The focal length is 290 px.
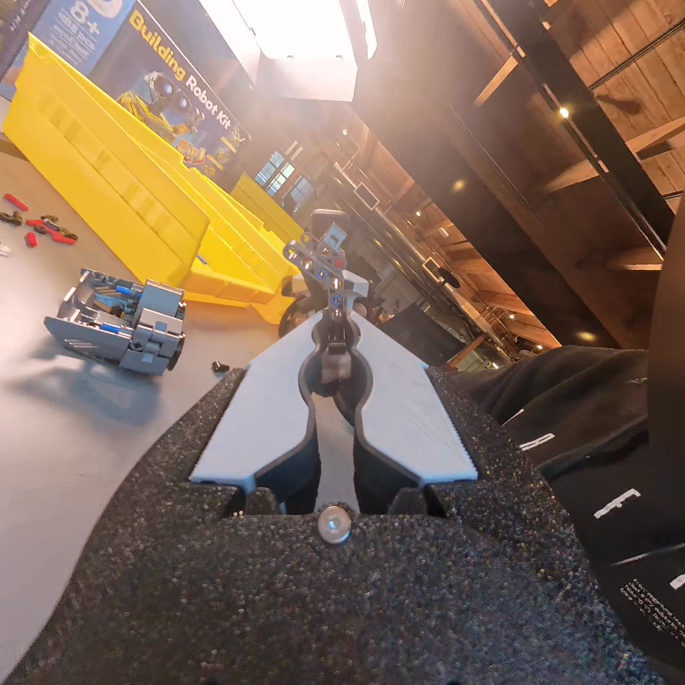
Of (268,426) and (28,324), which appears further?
(28,324)

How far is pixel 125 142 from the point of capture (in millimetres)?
277

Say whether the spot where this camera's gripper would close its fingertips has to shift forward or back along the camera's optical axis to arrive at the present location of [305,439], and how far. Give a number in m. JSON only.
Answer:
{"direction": "back", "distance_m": 0.081}

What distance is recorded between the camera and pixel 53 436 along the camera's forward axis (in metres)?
0.138

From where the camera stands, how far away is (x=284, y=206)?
4.916 meters

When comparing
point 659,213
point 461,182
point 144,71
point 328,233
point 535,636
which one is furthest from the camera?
point 461,182

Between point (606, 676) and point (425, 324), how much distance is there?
1571mm

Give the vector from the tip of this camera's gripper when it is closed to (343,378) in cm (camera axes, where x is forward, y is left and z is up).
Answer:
(15.4, -0.1, -5.3)

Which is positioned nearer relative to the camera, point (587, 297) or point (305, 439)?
point (305, 439)

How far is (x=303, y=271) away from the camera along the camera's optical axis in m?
0.133

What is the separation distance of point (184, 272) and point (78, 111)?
19.8 centimetres

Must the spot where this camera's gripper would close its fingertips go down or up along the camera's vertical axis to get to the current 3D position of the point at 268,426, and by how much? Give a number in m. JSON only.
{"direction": "down", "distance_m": 0.036}

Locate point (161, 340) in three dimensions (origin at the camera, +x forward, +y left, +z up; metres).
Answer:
(0.185, 0.116, 0.001)

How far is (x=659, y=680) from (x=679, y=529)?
90 millimetres

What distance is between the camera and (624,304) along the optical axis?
375.0 centimetres

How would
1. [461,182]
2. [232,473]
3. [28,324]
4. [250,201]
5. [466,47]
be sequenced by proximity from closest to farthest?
[232,473] < [28,324] < [250,201] < [466,47] < [461,182]

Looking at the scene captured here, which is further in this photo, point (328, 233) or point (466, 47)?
point (466, 47)

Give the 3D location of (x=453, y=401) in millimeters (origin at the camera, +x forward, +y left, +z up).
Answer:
(83, -32, -17)

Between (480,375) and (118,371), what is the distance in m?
0.450

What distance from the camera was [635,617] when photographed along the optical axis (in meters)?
0.168

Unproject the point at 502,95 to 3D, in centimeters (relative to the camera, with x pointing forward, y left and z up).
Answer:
(291.3, -161.8, 250.4)

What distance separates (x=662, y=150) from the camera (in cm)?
224.2

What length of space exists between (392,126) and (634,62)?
2171 millimetres

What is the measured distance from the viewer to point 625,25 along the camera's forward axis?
201.2 cm

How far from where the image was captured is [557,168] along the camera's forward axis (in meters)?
3.162

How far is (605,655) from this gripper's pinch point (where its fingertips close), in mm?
132

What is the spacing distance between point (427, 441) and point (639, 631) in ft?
0.728
